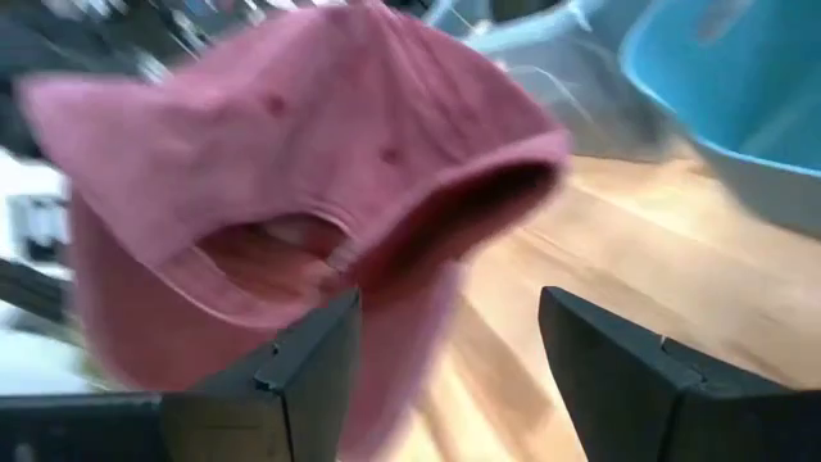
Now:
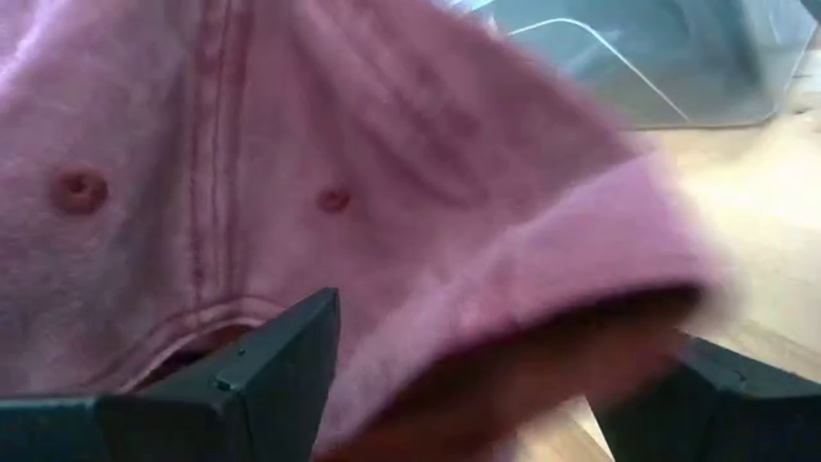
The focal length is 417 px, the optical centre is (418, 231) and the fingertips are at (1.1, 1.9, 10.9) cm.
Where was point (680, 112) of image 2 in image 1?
[610, 146]
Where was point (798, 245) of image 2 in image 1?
[659, 238]
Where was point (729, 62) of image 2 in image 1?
[637, 119]
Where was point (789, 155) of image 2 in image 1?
[668, 185]
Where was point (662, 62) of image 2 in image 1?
[599, 109]
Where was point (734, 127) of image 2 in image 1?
[641, 162]
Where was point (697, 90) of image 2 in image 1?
[619, 132]
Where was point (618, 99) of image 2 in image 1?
[573, 130]
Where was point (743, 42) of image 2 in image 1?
[644, 107]
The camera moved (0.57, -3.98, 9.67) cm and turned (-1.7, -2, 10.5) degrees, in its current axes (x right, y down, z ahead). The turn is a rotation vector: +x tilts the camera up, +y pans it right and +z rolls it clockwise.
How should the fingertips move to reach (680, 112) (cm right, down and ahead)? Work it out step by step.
In image 1: (610, 146)
Lens distortion: small
Without the rotation = (610, 146) rotated by (1.7, 2, -10.5) degrees = (609, 96)
Parallax in x = 609 - 680 = -71 px
Pixels from centre = 609 - 418 = 191 px
Depth = (focal length × move right - pixels from centre × move ahead) / parallax = (417 × 0.57 - 191 × 9.67) / (-71) = (237.69 - 1846.97) / (-71) = -1609.28 / (-71) = 22.7 cm
Right of the camera ≈ 14.5 cm
Down from the camera ≈ -6.5 cm
Offset = (right, down, depth) - fingertips = (14.5, -6.5, 22.7) - (1.1, 1.9, 10.9) = (13.4, -8.4, 11.8) cm
Between the fingers? no
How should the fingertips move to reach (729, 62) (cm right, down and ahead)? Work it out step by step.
In image 1: (637, 119)
Lens distortion: small
Without the rotation = (637, 119) rotated by (1.7, 2, -10.5) degrees = (632, 63)
Parallax in x = 632 - 729 = -97 px
Pixels from centre = 632 - 418 = 214 px
Depth = (focal length × move right - pixels from centre × move ahead) / parallax = (417 × 0.57 - 214 × 9.67) / (-97) = (237.69 - 2069.38) / (-97) = -1831.69 / (-97) = 18.9 cm
Right of the camera ≈ 14.3 cm
Down from the camera ≈ -7.8 cm
Offset = (right, down, depth) - fingertips = (14.3, -7.8, 18.9) - (1.1, 1.9, 10.9) = (13.2, -9.7, 8.0) cm
Between the fingers? no
